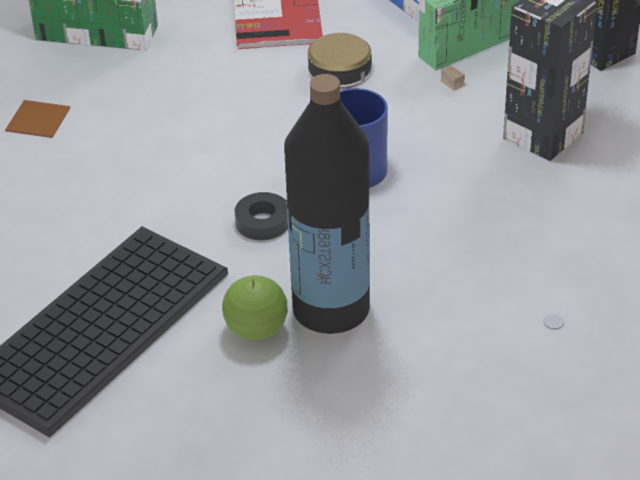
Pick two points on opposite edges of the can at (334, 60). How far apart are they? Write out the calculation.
Real size ≈ 8.3 cm
Edges: (308, 60), (371, 60)
Size in the image = 371 - 308 = 63 px
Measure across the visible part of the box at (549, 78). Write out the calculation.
Real size ≈ 10.1 cm
Edges: (507, 76), (588, 81)
Size in the image = √((588 - 507)² + (81 - 76)²) = 81 px
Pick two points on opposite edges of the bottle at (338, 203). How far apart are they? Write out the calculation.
Real size ≈ 8.6 cm
Edges: (287, 204), (369, 203)
Size in the image = √((369 - 287)² + (204 - 203)²) = 82 px
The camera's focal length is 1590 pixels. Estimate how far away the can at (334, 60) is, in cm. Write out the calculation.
Depth = focal length × real size / size in the image = 1590 × 8.3 / 63 = 209.5 cm
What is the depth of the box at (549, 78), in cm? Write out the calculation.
Depth = focal length × real size / size in the image = 1590 × 10.1 / 81 = 198.3 cm
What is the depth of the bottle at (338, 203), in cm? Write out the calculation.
Depth = focal length × real size / size in the image = 1590 × 8.6 / 82 = 166.8 cm
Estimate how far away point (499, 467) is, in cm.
161.3
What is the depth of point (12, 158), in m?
2.00
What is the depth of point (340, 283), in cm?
171.0
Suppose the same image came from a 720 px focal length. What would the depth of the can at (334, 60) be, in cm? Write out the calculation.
Depth = focal length × real size / size in the image = 720 × 8.3 / 63 = 94.9 cm
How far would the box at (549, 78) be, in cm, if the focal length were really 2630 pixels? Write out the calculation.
Depth = focal length × real size / size in the image = 2630 × 10.1 / 81 = 327.9 cm
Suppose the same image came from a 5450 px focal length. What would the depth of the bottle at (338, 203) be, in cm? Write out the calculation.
Depth = focal length × real size / size in the image = 5450 × 8.6 / 82 = 571.6 cm
